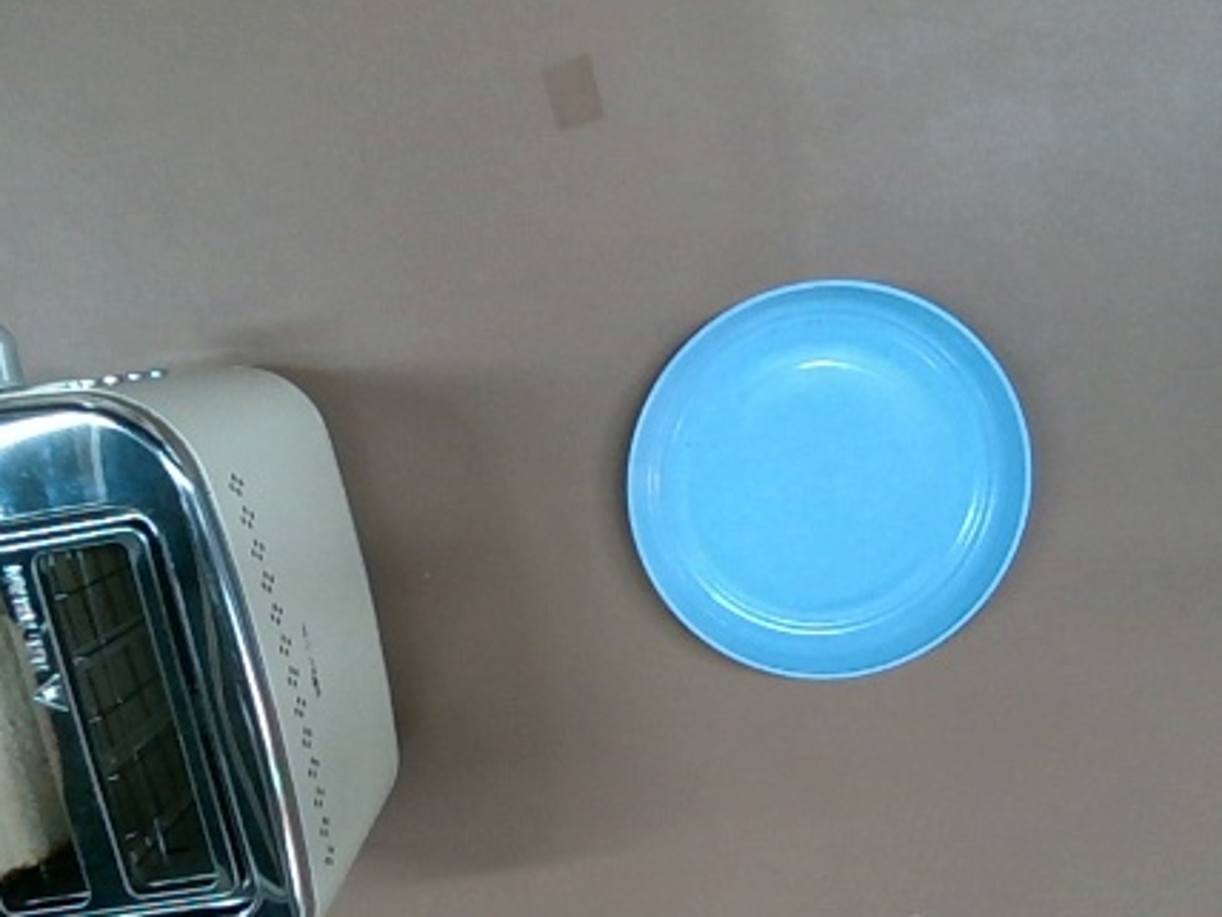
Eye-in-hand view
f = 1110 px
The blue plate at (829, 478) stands 1.9 centimetres high.
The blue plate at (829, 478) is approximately 19.8 centimetres in width.
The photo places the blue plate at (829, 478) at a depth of 56.0 centimetres.
